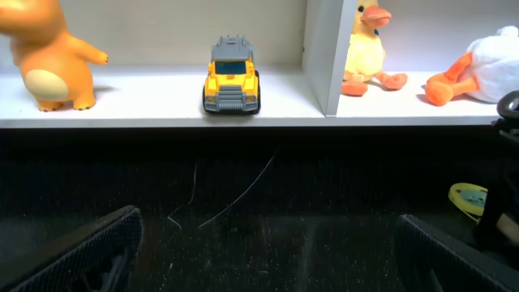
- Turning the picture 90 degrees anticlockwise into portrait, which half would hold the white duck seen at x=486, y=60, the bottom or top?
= top
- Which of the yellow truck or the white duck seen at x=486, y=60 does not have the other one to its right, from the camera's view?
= the white duck
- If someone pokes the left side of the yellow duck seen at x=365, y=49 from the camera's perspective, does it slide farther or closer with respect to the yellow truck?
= farther
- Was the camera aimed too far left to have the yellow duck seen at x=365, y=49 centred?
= yes
